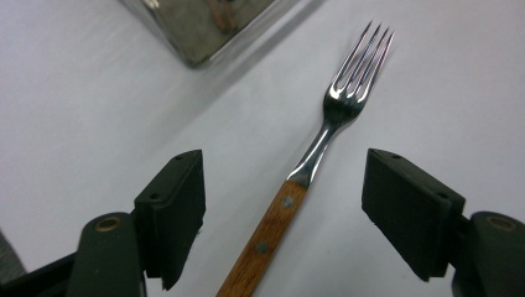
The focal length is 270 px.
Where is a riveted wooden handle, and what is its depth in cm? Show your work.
Position in the image: (239, 285)
Endpoints: (251, 236), (275, 249)
Size in pixels = sqrt((275 - 251)^2 + (249 - 236)^2) = 27 px
Physical size ≈ 1.4 cm
Distance from the camera = focal length * physical size / size in pixels = 270 * 1.4 / 27 = 14.0 cm
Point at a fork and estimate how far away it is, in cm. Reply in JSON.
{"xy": [351, 87], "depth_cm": 16.4}
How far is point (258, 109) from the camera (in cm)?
16.6
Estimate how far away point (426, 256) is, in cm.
7.1
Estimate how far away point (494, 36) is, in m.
0.165
